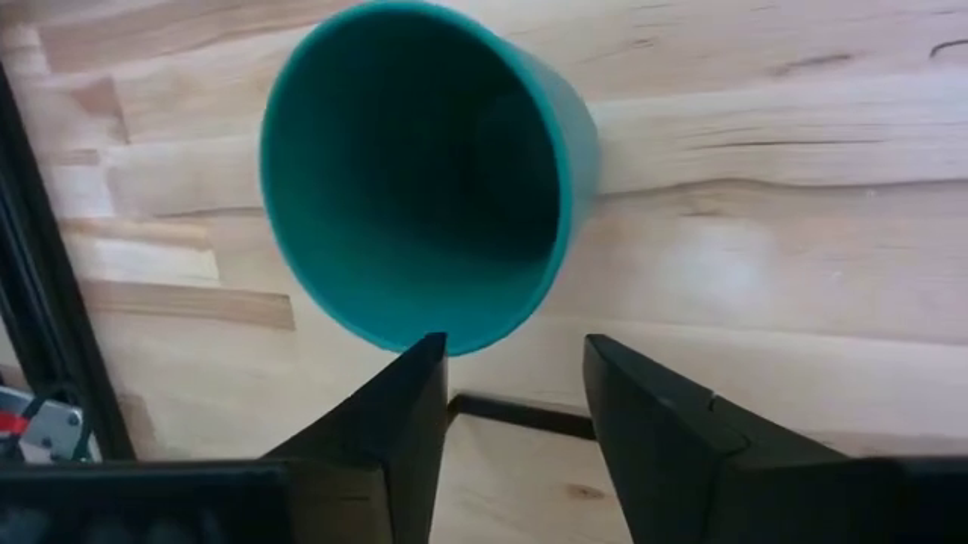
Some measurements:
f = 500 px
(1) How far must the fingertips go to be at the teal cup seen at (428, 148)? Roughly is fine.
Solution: 10 cm
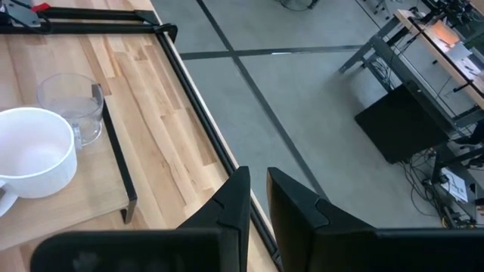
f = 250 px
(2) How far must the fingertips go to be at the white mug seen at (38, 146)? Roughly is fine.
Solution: 32 cm
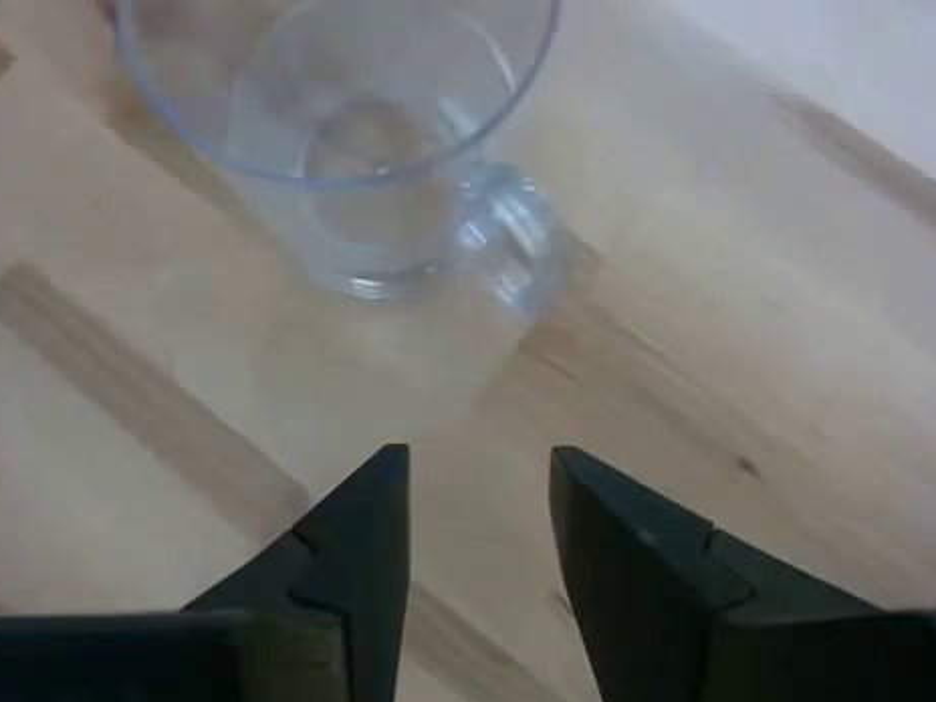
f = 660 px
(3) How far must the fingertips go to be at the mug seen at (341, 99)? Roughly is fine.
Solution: 13 cm
